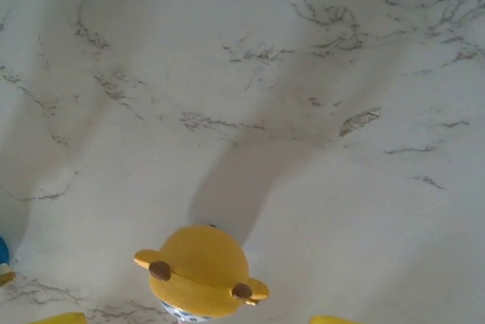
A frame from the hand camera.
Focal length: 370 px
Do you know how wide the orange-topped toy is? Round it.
1 in

